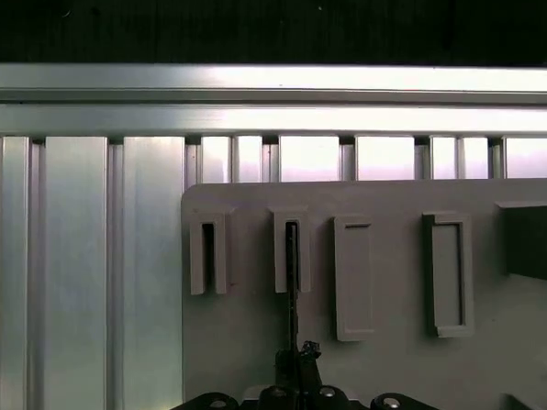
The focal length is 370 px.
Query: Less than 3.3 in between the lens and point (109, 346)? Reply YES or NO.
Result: NO
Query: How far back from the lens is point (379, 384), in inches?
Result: About 7.0 in
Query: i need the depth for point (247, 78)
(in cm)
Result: About 18.6 cm
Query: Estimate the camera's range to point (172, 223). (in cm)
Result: About 18.3 cm
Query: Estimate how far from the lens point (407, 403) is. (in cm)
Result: About 10.6 cm
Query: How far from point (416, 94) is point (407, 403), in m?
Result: About 0.148 m
